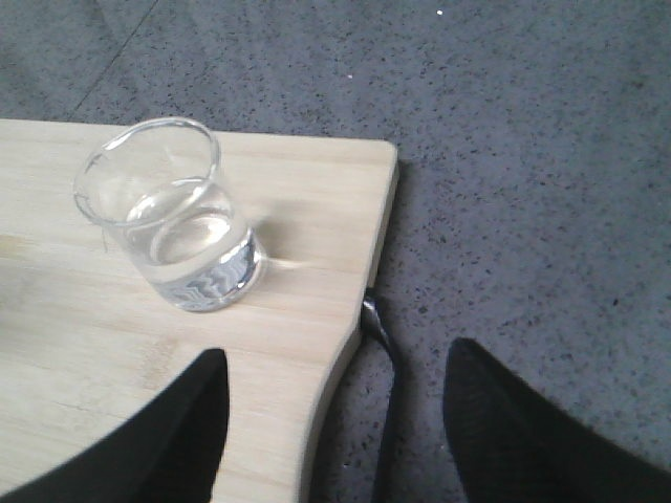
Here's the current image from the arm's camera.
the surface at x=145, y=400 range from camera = 18.0 cm.
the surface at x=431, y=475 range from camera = 16.8 cm.
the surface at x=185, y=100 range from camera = 32.4 cm.
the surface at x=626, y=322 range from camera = 19.2 cm.
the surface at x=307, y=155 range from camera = 24.6 cm.
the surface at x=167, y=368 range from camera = 18.6 cm.
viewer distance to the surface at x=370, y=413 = 18.2 cm.
